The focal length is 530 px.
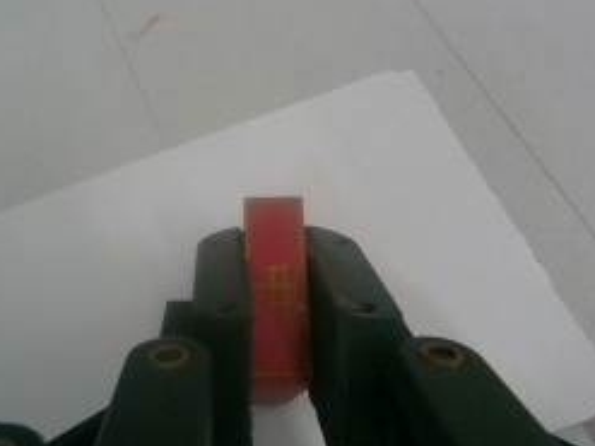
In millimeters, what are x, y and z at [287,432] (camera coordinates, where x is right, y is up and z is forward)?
(-2, -48, 118)

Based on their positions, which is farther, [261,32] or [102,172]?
[261,32]

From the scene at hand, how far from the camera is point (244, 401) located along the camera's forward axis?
0.08m

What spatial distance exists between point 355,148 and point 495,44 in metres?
0.06

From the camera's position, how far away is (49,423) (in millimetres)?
114

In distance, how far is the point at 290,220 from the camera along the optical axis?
0.10 m

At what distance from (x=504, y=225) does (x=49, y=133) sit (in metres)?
0.13

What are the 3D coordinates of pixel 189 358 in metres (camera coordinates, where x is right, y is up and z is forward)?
(-0.015, -0.018, 0.069)

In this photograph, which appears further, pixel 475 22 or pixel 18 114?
pixel 475 22

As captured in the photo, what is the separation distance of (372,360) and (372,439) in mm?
12

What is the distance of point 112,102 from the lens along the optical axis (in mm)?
151

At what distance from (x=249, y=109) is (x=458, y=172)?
0.200ft

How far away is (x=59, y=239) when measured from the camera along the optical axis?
0.433 feet

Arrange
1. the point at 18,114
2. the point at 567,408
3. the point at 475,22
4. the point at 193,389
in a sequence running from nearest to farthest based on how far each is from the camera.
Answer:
the point at 193,389 < the point at 567,408 < the point at 18,114 < the point at 475,22

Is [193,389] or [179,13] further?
[179,13]

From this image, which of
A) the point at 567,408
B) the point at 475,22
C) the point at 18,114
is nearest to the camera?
the point at 567,408

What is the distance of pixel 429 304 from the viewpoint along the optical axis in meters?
0.13

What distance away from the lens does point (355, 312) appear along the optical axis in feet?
0.25

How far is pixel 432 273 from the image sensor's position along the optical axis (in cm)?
13.7

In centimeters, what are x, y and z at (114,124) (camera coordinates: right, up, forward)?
(-5.4, 2.9, 14.9)

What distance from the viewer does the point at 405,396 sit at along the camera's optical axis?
6.8cm

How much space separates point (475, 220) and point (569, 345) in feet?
0.12

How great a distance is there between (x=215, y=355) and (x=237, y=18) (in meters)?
0.12
